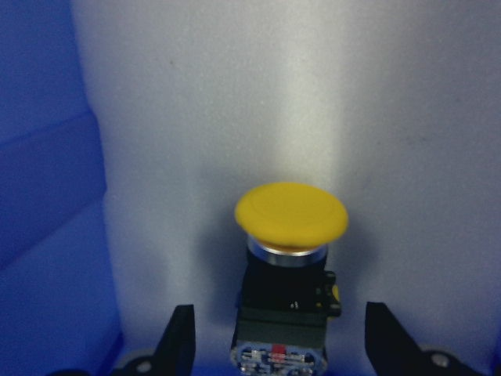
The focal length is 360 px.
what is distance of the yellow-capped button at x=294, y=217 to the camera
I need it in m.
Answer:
0.124 meters
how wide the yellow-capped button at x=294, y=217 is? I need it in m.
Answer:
0.038 meters
